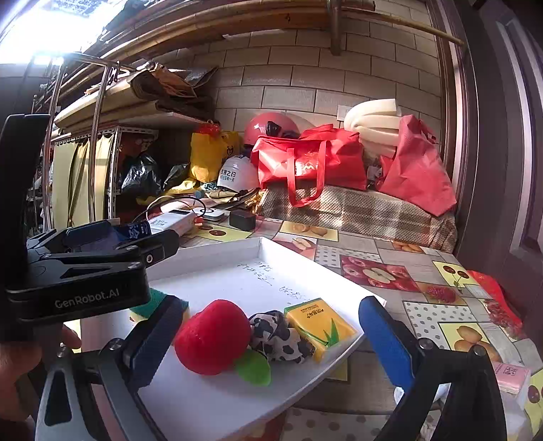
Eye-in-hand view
The extra depth of pixel (378,118) over pixel (191,333) is 55 centimetres.
The distance separating pixel (141,254) and pixel (304,283) is roughly 26 centimetres.
The z-distance from the camera to pixel (341,330) is 20 centimetres.
The camera sees pixel (304,283) at a depth of 32 centimetres.
Checking pixel (141,254) against pixel (248,158), the one with less depth is pixel (141,254).
Pixel (228,419) has a depth from the camera of 11 centimetres.
Measured point to point, pixel (378,118) and pixel (248,158) are 56 centimetres apart.
